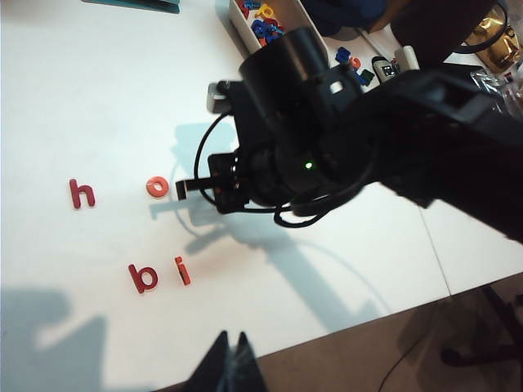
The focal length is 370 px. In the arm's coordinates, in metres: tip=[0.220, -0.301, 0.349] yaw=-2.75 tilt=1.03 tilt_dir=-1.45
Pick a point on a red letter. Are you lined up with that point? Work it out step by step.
Red letter: pixel (142, 286)
Where the gripper would land if lowered vertically: (118, 372)
Error right in the image ≈ 0.008 m
Error up in the image ≈ 0.082 m
Image right, in the arm's axes = (cos(yaw), sin(yaw)) = (cos(-2.75), sin(-2.75)) = (-0.924, -0.382)
Image up, in the arm's axes = (-sin(yaw), cos(yaw)) = (0.382, -0.924)
Move = error right × image right + error up × image up = 0.008 × (-0.924, -0.382) + 0.082 × (0.382, -0.924) = (0.024, -0.079) m
Goal = tip + move = (0.220, -0.301) + (0.024, -0.079) = (0.244, -0.380) m
Distance to move = √(0.024² + (-0.079)²) = 0.083 m
Lined up (within 0.02 m)? 0.083 ≥ 0.02, so no
